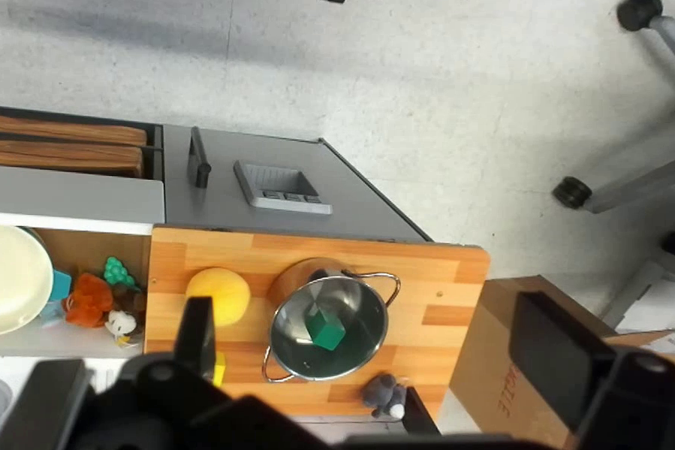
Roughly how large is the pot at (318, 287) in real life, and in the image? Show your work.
Real span ≈ 13.3 cm
Opposite edges: (326, 379), (336, 260)
Apparent span = √((336 − 326)² + (379 − 260)²) = 119 px
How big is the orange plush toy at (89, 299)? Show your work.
Real span ≈ 5.8 cm
Opposite edges: (77, 324), (100, 279)
Apparent span = √((100 − 77)² + (324 − 279)²) = 51 px
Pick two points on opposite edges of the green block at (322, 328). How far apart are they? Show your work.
Real span ≈ 4.9 cm
Opposite edges: (304, 320), (342, 338)
Apparent span = √((342 − 304)² + (338 − 320)²) = 42 px
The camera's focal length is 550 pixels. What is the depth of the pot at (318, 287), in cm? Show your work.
Depth = focal length × real span / apparent span = 550 × 13.3 / 119 = 61.5 cm
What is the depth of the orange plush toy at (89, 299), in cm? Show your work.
Depth = focal length × real span / apparent span = 550 × 5.8 / 51 = 62.5 cm
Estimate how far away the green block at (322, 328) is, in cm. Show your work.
Depth = focal length × real span / apparent span = 550 × 4.9 / 42 = 64.2 cm
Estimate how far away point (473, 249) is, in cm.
64.4
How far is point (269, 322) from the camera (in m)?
0.640
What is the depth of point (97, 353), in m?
0.628
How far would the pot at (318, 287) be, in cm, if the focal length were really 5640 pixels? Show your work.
Depth = focal length × real span / apparent span = 5640 × 13.3 / 119 = 630.4 cm
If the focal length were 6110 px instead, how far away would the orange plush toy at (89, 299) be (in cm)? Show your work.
Depth = focal length × real span / apparent span = 6110 × 5.8 / 51 = 694.9 cm
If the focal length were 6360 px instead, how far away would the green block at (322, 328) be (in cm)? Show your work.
Depth = focal length × real span / apparent span = 6360 × 4.9 / 42 = 742.0 cm
